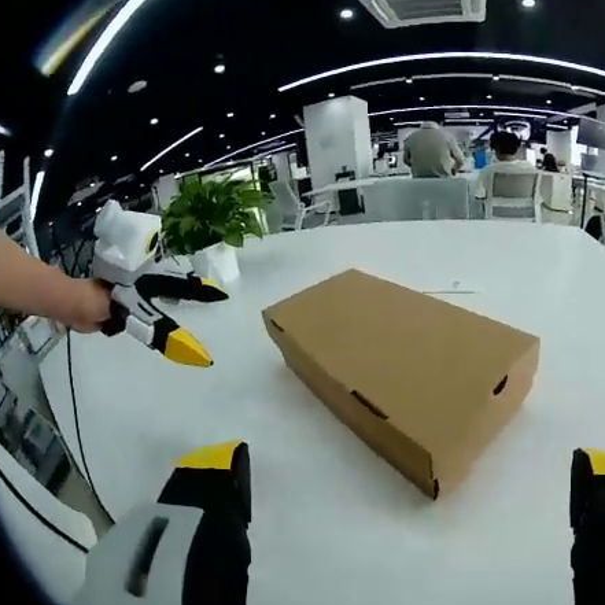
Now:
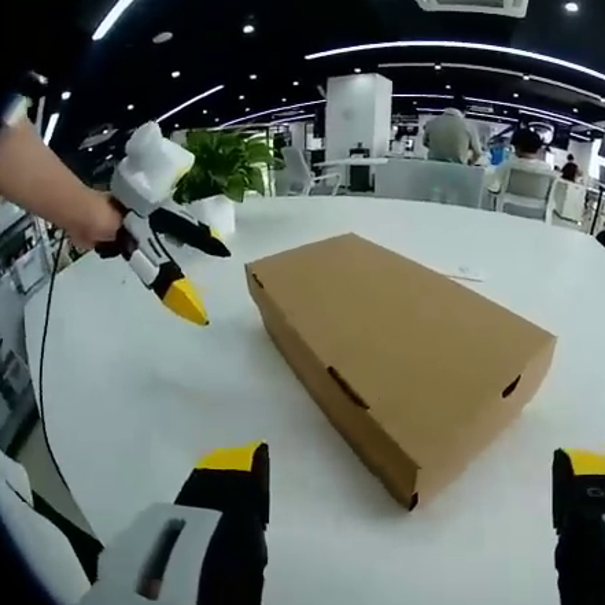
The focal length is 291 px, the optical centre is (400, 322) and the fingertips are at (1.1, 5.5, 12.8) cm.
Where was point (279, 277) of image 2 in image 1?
[296, 322]
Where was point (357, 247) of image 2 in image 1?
[359, 283]
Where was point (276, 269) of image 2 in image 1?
[291, 313]
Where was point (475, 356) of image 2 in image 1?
[469, 366]
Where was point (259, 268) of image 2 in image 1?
[276, 313]
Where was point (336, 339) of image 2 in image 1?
[355, 368]
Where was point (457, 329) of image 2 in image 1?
[452, 347]
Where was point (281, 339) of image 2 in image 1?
[305, 373]
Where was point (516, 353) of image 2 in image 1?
[504, 359]
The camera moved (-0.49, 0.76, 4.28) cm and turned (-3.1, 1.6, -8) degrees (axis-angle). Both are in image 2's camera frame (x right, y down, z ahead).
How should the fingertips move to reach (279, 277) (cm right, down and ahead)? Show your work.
In image 1: (296, 322)
Lens distortion: too large to triangulate
Estimated depth ≈ 27.0 cm
Right of the camera ≈ -12.1 cm
Down from the camera ≈ -4.5 cm
From the fingertips = (right, down, depth) − fingertips = (-12.1, -4.5, 27.0) − (1.1, 5.5, 12.8) = (-13.2, -10.0, 14.2) cm
Would the fingertips close on that exact spot? no
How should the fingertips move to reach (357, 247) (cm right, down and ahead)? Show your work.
In image 1: (359, 283)
Lens distortion: too large to triangulate
Estimated depth ≈ 33.7 cm
Right of the camera ≈ -5.1 cm
Down from the camera ≈ -8.9 cm
From the fingertips = (right, down, depth) − fingertips = (-5.1, -8.9, 33.7) − (1.1, 5.5, 12.8) = (-6.2, -14.4, 20.9) cm
Would the fingertips close on that exact spot? no
